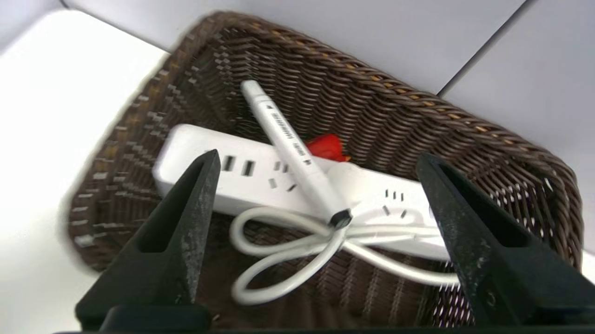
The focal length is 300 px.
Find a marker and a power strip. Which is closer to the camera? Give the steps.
Marker: pixel (323, 196), depth ≈ 20.0 cm
Power strip: pixel (385, 197), depth ≈ 22.2 cm
Compare the depths: 20.0 < 22.2
Closer: marker
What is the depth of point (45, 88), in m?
0.308
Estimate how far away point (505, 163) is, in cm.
22.5
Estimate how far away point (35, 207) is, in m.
0.266
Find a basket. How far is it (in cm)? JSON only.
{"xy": [337, 98], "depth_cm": 24.4}
